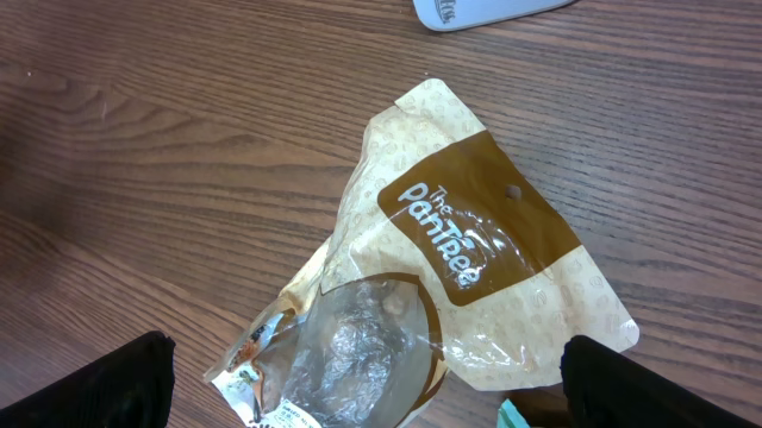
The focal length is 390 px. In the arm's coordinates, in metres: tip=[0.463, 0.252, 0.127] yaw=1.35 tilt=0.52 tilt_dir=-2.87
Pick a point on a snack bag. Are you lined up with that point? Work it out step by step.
Snack bag: at (450, 283)
Where the gripper would land: (427, 293)
Offset right in the image ≈ 0.011 m
Offset up in the image ≈ 0.005 m
Image right, in the arm's axes = (cos(yaw), sin(yaw)) = (cos(1.35), sin(1.35)) = (0.219, 0.976)
Image up, in the arm's axes = (-sin(yaw), cos(yaw)) = (-0.976, 0.219)
Move = offset right × image right + offset up × image up = 0.011 × (0.219, 0.976) + 0.005 × (-0.976, 0.219) = (-0.002, 0.012) m
Target = tip + move = (0.463, 0.252) + (-0.002, 0.012) = (0.461, 0.264) m
Length of the move = √((-0.002)² + 0.012²) = 0.012 m
Lined up (within 0.02 m)? 0.012 < 0.02, so yes
